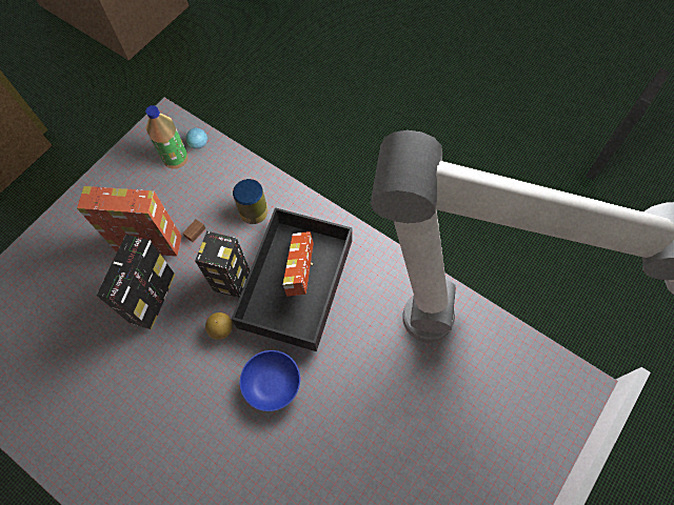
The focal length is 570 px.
- In three-dimensional space, how far apart are the bowl at 270,380 and the block at 194,230? Reply in plain English.
- I'd say 0.4 metres.
- How far back from the lens is the bowl at 270,380? Reply in plain English.
- 1.3 metres.
- Which is the far one, the ball at 196,138 or the box at 222,263? Reply in plain English.
- The more distant is the ball.
- Distance of the spot at pixel 632,335 from the lens? Reply in plain English.
- 2.3 metres, roughly.
